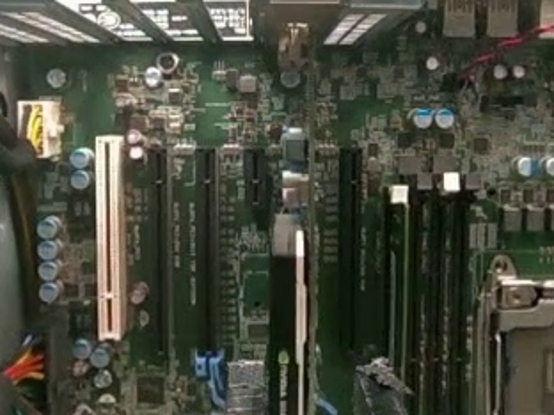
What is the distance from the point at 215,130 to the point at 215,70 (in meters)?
0.026

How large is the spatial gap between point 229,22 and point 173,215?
9.9 centimetres

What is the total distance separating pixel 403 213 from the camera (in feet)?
0.916

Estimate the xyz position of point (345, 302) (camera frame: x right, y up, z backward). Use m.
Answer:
(0.030, -0.041, -0.307)

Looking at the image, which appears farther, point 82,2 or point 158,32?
point 158,32

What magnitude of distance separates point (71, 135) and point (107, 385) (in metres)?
0.111

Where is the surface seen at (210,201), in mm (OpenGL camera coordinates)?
(-29, 3, -301)

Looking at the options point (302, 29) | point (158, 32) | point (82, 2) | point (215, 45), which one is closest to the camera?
point (82, 2)

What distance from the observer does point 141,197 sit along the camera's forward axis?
0.991ft

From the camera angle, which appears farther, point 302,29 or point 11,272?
point 11,272

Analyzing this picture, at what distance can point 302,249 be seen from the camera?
0.238m

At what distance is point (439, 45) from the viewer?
0.972ft

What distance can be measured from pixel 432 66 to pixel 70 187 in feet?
0.532

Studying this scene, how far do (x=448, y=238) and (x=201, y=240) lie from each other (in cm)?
10.7

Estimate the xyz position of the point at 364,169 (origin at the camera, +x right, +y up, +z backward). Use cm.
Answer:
(3.8, 1.7, -30.3)

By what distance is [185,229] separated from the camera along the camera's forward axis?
305mm

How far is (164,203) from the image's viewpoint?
298mm

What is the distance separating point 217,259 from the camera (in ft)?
1.002

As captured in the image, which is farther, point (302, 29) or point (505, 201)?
point (505, 201)

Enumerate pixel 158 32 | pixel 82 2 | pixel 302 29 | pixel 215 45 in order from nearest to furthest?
pixel 82 2
pixel 302 29
pixel 158 32
pixel 215 45

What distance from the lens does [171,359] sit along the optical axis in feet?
1.021

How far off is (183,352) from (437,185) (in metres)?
0.132

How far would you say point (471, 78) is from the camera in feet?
0.941
